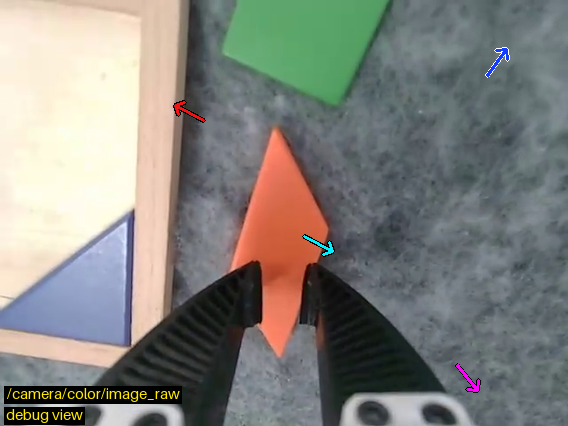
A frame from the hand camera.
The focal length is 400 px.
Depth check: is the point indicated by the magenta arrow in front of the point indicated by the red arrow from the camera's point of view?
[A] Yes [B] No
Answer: B
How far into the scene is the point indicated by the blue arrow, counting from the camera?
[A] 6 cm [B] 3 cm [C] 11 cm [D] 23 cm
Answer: C
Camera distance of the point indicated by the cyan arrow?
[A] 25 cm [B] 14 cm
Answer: B
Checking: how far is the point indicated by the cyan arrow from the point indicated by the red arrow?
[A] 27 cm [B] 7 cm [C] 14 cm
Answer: B
